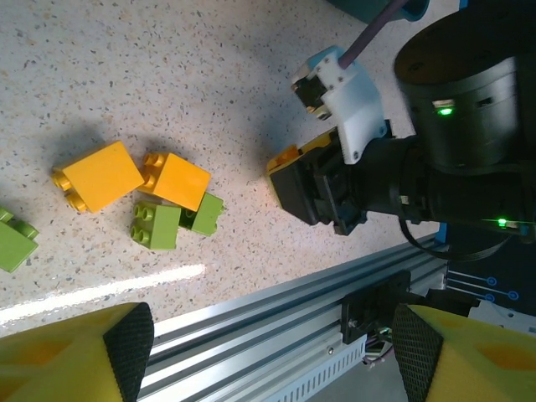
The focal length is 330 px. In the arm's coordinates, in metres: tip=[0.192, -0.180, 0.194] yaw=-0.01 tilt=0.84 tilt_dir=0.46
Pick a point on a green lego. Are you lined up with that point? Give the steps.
Green lego: at (153, 230)
Where the gripper would land if lowered vertically: (86, 226)
Error right in the picture ≈ 0.034 m
Error up in the picture ≈ -0.003 m
Picture right, in the arm's axes = (cos(yaw), sin(yaw)) = (cos(-0.01), sin(-0.01)) = (1.000, -0.010)
Picture up, in the arm's axes = (-sin(yaw), cos(yaw)) = (0.010, 1.000)
Move = error right × picture right + error up × picture up = 0.034 × (1.000, -0.010) + (-0.003) × (0.010, 1.000) = (0.034, -0.003) m
Goal = tip + move = (0.192, -0.180) + (0.034, -0.003) = (0.226, -0.183) m
Length of the move = √(0.034² + (-0.003)²) = 0.034 m
Lined up (within 0.02 m)? 0.034 ≥ 0.02, so no
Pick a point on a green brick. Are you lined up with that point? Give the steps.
Green brick: at (202, 221)
Where the gripper would land if lowered vertically: (86, 226)
Error right in the picture ≈ 0.073 m
Error up in the picture ≈ -0.001 m
Picture right, in the arm's axes = (cos(yaw), sin(yaw)) = (cos(-0.01), sin(-0.01)) = (1.000, -0.010)
Picture up, in the arm's axes = (-sin(yaw), cos(yaw)) = (0.010, 1.000)
Move = error right × picture right + error up × picture up = 0.073 × (1.000, -0.010) + (-0.001) × (0.010, 1.000) = (0.073, -0.002) m
Goal = tip + move = (0.192, -0.180) + (0.073, -0.002) = (0.265, -0.182) m
Length of the move = √(0.073² + (-0.002)²) = 0.073 m
Lined up (within 0.02 m)? 0.073 ≥ 0.02, so no
